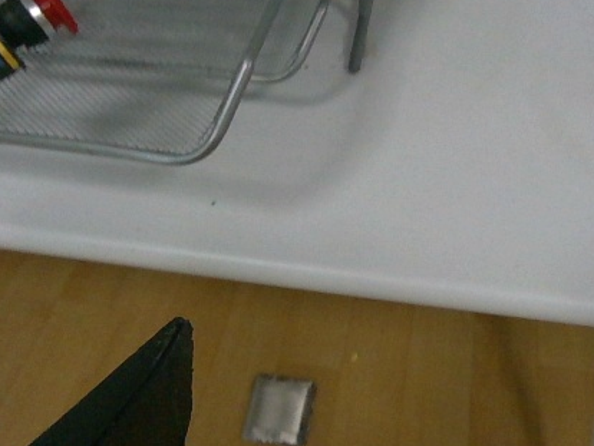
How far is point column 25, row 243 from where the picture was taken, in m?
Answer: ~0.390 m.
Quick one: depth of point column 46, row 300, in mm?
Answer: ~1330 mm.
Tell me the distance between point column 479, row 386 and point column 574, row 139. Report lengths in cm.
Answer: ~80.1 cm.
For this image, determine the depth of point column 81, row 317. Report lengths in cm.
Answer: ~129.6 cm.
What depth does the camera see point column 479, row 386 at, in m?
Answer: ~1.072 m.
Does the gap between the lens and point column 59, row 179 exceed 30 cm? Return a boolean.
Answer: True
